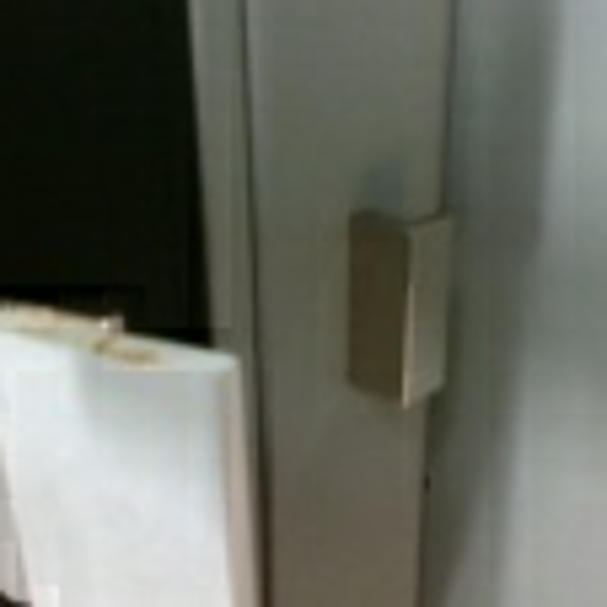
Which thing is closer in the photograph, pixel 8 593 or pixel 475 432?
pixel 8 593

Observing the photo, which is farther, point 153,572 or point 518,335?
point 518,335

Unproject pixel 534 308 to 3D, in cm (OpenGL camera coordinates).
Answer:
(4.9, -0.1, -17.1)

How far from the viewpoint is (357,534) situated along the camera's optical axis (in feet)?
0.58

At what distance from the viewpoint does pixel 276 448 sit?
0.15 m

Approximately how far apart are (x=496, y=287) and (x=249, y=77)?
7.9 cm

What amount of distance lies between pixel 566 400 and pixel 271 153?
0.289ft

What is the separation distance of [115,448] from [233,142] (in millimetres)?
54

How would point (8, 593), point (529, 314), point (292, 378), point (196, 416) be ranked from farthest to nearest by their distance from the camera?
point (529, 314) > point (292, 378) > point (8, 593) > point (196, 416)

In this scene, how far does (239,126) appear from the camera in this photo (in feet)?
0.40

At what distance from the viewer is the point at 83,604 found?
9.6 centimetres

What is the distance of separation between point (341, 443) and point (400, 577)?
58mm

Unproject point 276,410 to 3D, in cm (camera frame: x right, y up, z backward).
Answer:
(-0.5, -1.9, -14.4)

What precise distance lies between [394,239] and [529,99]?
0.04 metres

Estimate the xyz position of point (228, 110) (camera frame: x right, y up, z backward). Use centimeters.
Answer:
(-1.1, 2.8, -11.9)

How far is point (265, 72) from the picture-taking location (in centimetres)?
12.2

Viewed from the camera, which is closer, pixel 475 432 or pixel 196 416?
pixel 196 416

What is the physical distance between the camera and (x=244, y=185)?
0.12m

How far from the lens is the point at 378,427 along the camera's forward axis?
0.569 ft

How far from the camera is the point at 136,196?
116mm

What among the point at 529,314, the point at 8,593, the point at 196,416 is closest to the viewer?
the point at 196,416

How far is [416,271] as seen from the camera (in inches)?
5.58
